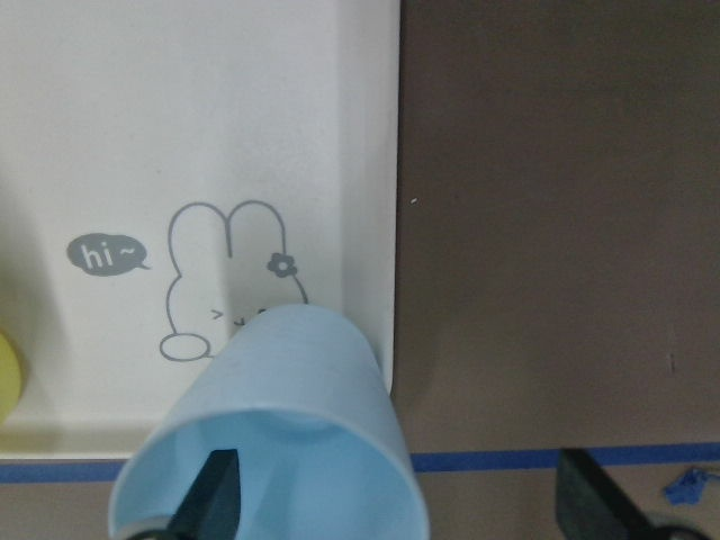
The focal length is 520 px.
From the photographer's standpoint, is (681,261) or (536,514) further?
(536,514)

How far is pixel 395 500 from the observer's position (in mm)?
150

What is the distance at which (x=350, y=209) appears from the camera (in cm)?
18.3

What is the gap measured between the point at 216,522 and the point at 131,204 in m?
0.113

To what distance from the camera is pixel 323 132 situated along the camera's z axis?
17.5cm

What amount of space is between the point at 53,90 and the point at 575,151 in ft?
0.575

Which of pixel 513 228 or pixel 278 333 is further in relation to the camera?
pixel 513 228

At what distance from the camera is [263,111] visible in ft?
0.566

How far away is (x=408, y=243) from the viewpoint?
0.625ft

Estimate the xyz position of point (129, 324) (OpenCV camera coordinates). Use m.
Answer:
(-0.089, 0.020, 0.198)

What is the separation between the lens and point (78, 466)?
0.222m

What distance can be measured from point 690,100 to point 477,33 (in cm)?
7.6

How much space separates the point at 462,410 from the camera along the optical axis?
0.215 m

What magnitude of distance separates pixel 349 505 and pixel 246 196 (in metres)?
0.110

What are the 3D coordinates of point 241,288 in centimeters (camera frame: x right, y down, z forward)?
(-4.5, 0.6, 19.4)

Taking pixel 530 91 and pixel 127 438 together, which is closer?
pixel 530 91

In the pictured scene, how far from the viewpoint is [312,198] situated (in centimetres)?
18.3

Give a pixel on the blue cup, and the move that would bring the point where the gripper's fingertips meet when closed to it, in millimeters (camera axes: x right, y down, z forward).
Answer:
[293,395], offset (-29, -29, -38)
